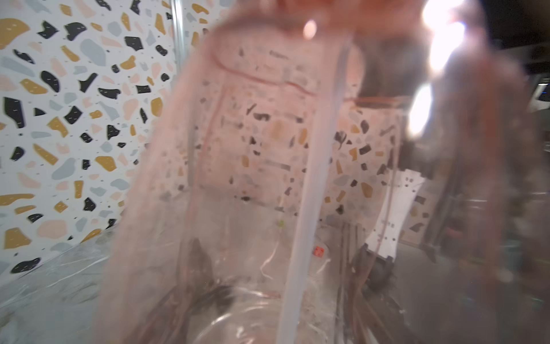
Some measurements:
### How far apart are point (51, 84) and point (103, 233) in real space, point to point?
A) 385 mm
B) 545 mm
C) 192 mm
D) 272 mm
A) 385 mm

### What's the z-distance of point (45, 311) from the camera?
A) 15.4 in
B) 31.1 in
A) 15.4 in

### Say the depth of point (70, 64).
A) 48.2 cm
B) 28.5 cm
A) 48.2 cm

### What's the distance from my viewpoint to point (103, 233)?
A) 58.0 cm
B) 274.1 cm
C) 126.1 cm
A) 58.0 cm

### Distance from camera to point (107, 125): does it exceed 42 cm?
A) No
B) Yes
B) Yes

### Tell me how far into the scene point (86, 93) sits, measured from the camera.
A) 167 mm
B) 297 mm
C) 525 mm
C) 525 mm

